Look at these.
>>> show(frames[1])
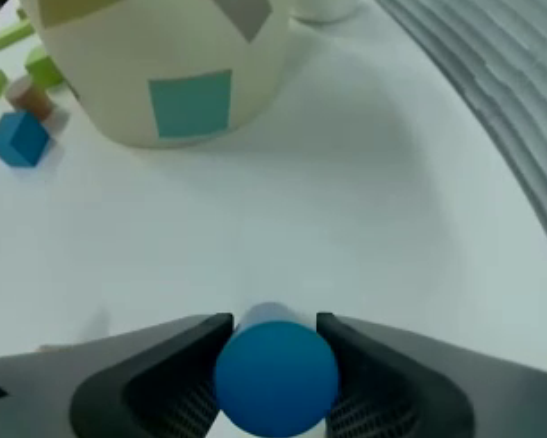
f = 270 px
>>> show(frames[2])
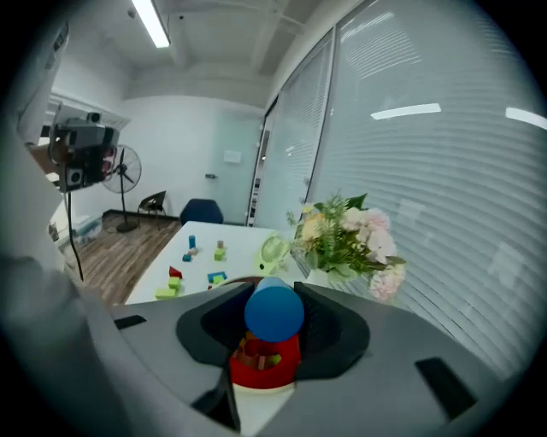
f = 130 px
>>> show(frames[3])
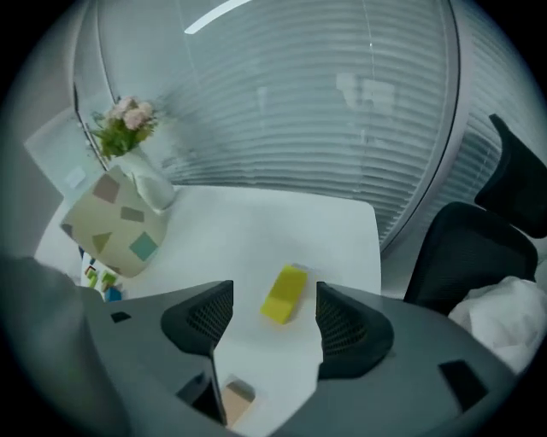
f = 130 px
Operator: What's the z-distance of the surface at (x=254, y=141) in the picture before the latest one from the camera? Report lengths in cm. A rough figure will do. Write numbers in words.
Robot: two hundred thirteen centimetres
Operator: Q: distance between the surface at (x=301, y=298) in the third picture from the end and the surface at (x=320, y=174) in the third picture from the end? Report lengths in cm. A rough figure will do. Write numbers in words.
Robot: eight centimetres
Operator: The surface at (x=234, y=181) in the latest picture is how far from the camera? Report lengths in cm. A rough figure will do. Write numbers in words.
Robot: thirty-nine centimetres
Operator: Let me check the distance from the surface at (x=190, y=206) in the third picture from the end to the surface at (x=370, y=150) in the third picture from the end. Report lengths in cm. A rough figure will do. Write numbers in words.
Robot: thirteen centimetres
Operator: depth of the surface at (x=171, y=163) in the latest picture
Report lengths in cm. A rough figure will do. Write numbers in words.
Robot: forty-one centimetres
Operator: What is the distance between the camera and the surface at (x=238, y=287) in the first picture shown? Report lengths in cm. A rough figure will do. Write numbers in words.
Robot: fifteen centimetres
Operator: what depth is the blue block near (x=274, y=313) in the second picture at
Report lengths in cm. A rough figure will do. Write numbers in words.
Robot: eight centimetres
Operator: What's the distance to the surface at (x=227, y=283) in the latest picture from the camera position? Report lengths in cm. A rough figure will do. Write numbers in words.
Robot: eight centimetres
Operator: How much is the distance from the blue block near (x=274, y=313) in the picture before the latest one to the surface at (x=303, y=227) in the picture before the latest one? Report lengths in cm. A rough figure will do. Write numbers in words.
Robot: twenty centimetres
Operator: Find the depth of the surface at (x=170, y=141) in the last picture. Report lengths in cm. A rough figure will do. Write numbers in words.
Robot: thirty-four centimetres
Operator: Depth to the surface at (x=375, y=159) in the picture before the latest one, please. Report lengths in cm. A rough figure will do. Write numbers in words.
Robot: twenty-nine centimetres
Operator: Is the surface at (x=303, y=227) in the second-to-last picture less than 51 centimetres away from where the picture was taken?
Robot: yep
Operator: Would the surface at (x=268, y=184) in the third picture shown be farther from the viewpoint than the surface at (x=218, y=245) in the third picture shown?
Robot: yep
